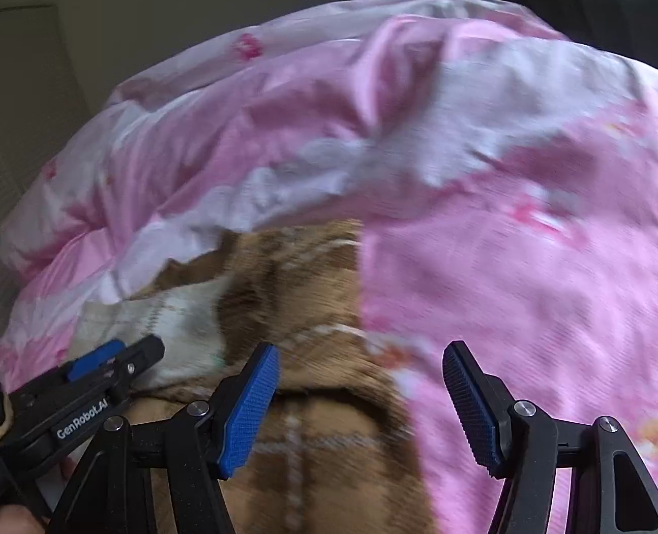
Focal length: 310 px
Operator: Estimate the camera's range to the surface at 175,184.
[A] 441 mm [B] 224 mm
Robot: [A] 441 mm
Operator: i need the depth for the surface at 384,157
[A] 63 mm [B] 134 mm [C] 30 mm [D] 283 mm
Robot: [D] 283 mm
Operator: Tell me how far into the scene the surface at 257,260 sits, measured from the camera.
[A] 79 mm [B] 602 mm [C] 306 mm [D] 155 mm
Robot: [C] 306 mm
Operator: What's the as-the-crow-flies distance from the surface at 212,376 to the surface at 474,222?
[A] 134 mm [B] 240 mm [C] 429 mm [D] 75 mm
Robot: [B] 240 mm
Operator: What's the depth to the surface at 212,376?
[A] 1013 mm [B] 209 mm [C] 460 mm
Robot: [B] 209 mm
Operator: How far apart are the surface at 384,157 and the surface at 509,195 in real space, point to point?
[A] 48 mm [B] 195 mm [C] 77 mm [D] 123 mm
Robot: [D] 123 mm
